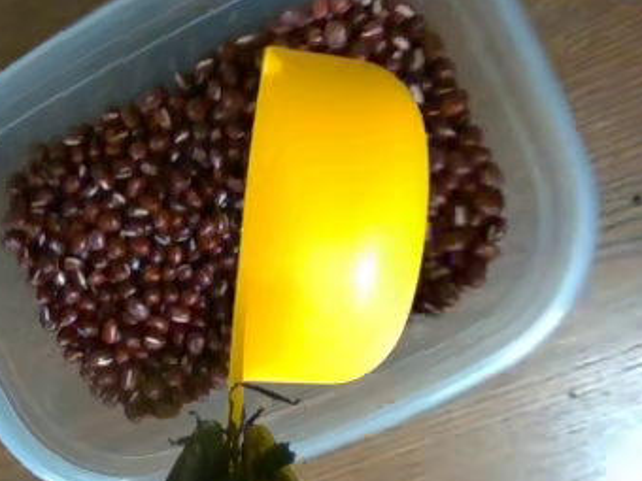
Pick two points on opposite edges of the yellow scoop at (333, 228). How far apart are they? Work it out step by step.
Physical size ≈ 6.5 cm
Edge pixels: (316, 381), (352, 61)
Apparent size = √((352 − 316)² + (381 − 61)²) = 322 px
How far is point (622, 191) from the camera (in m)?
0.203
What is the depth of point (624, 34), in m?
0.199
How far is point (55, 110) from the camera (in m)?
0.165
